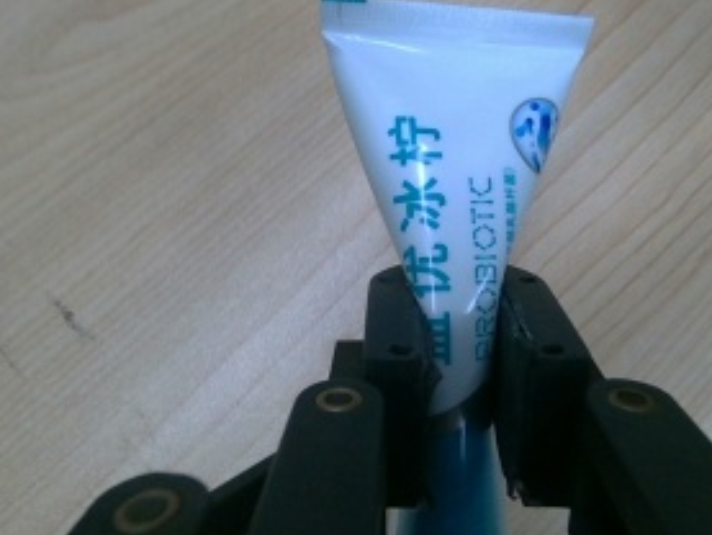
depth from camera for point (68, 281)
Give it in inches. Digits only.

6.6

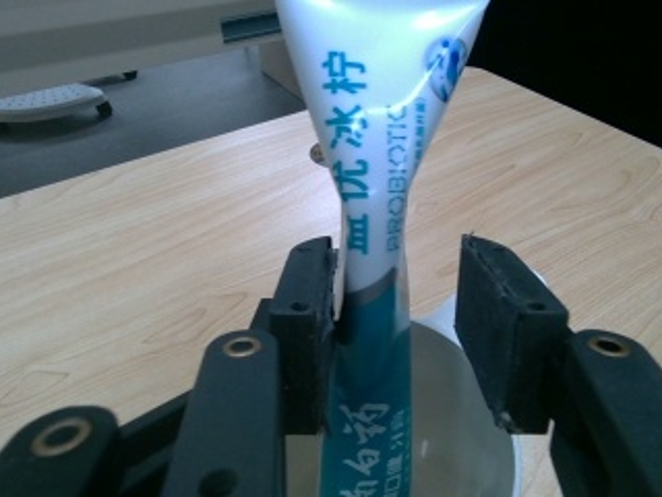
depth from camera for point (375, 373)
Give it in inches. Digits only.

3.5

